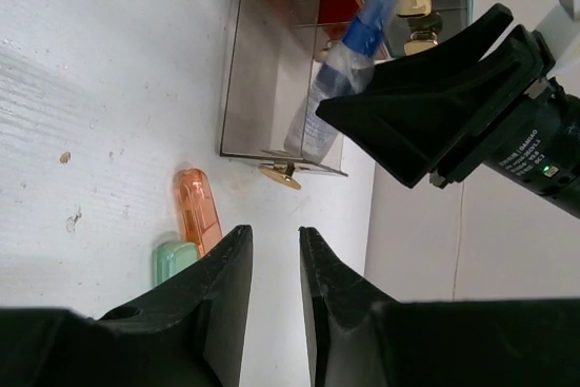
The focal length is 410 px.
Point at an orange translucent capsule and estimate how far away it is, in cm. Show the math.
Position in the image: (194, 196)
Edge pixels: (181, 216), (215, 207)
Size in the image = √((215 - 181)² + (216 - 207)²) = 35 px
True size ≈ 2.2 cm
Distance = focal length × true size / size in the image = 410 × 2.2 / 35 = 25.8 cm
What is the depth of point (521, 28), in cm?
21.3
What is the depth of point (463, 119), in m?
0.229
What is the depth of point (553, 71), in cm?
20.6
